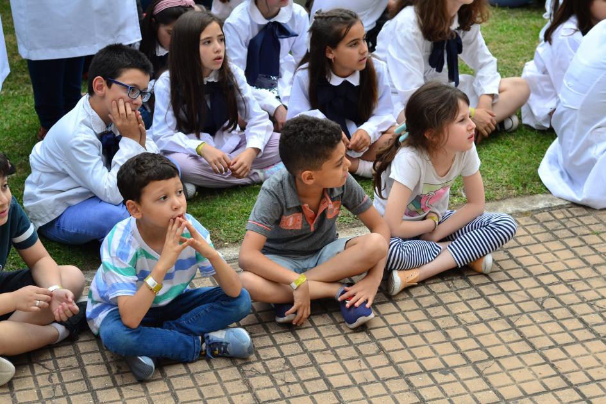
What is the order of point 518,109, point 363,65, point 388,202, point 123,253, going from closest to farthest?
1. point 123,253
2. point 388,202
3. point 363,65
4. point 518,109

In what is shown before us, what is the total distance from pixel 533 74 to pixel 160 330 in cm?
520

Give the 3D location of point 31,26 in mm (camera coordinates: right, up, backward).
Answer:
(-1452, 937, -8320)

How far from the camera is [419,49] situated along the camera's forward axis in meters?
9.28

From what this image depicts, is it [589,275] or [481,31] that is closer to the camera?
[589,275]

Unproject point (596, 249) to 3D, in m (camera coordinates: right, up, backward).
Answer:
(1.37, -0.22, -7.29)

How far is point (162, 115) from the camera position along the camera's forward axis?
833 cm

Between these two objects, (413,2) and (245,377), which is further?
(413,2)

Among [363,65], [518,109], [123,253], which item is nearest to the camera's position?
[123,253]

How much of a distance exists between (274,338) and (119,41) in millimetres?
3247

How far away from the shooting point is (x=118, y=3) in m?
8.68

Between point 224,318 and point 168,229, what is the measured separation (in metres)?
0.52

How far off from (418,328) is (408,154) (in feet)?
3.08

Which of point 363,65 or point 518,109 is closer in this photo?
point 363,65

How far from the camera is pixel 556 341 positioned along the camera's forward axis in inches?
236

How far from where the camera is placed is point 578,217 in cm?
786

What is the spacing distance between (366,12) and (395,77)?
1498 millimetres

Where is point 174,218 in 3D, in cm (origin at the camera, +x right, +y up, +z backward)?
(-46, -6, -552)

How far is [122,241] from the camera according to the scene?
18.5 feet

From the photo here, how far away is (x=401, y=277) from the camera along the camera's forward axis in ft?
21.7

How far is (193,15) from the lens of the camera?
27.0 feet

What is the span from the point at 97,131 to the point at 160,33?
8.00ft

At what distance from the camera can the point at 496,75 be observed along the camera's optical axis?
9.80 meters
